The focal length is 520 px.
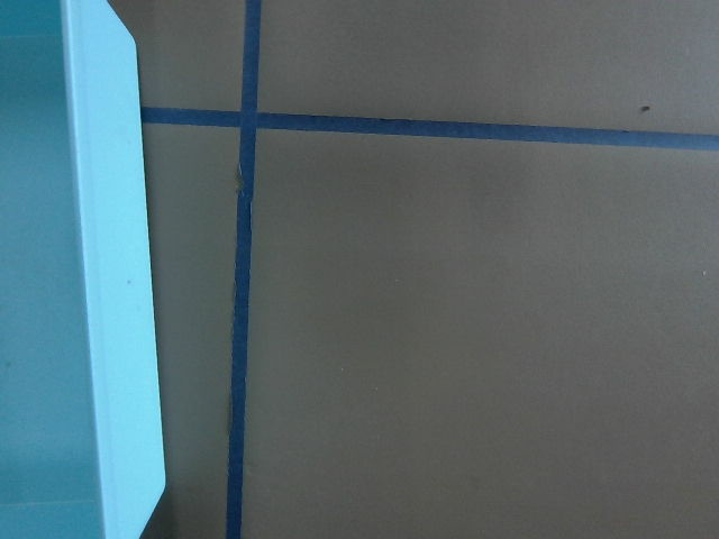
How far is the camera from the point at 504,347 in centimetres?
34.9

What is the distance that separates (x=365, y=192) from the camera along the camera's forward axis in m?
0.341

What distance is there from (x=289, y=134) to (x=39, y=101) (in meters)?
0.159

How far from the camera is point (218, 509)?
348 mm

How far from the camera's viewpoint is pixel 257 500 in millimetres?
349

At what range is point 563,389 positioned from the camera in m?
0.352

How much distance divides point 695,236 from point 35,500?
47.5cm

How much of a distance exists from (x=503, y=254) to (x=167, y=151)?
230 mm

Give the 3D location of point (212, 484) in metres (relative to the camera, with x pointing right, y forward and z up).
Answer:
(-0.099, 0.347, -0.145)

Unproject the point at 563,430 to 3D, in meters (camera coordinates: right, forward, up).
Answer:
(0.138, 0.354, -0.111)

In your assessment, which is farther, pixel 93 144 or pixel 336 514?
pixel 336 514

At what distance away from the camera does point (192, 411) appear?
344mm

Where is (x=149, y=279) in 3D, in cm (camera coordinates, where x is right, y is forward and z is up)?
(-13.5, 33.3, -0.7)

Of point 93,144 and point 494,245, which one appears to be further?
point 494,245

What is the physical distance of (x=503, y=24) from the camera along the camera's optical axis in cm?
33.8

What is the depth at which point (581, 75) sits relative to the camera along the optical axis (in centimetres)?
34.2

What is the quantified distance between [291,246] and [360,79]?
0.118 m

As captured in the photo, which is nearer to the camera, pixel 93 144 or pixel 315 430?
pixel 93 144

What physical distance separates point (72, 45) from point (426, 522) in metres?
0.345

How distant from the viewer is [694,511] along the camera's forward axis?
0.360m

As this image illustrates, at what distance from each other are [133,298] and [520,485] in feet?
0.915
